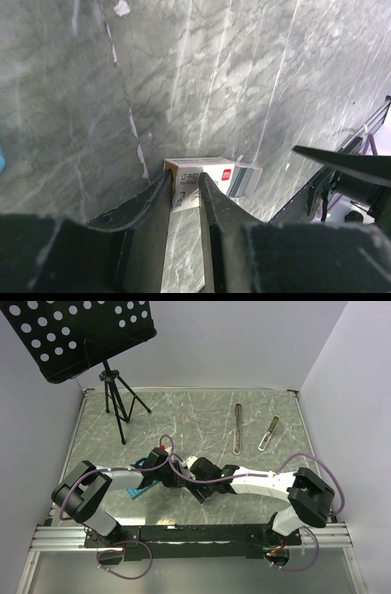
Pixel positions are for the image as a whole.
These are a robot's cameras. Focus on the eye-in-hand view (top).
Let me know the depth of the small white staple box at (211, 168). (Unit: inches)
Roughly 6.1 inches from the viewpoint.

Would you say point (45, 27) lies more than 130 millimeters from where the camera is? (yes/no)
No.

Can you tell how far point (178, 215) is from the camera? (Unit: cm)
Around 17.6 centimeters.

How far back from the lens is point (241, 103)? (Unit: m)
Somewhere near 0.178 meters.

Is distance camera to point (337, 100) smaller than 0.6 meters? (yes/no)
Yes.

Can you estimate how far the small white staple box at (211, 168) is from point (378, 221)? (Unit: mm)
Around 355 millimeters, point to point.

